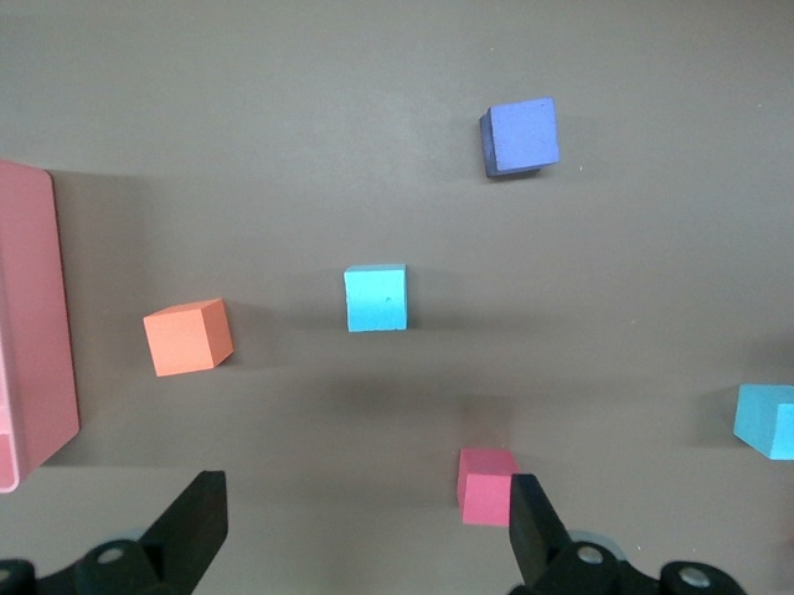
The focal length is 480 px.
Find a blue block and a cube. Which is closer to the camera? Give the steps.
Blue block: pixel (519, 130), depth ≈ 44.0 cm
Cube: pixel (486, 470), depth ≈ 51.5 cm
Compare the depths: 44.0 < 51.5
Closer: blue block
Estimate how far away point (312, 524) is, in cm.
58.0
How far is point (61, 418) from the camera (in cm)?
52.3
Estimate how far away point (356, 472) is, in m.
0.567
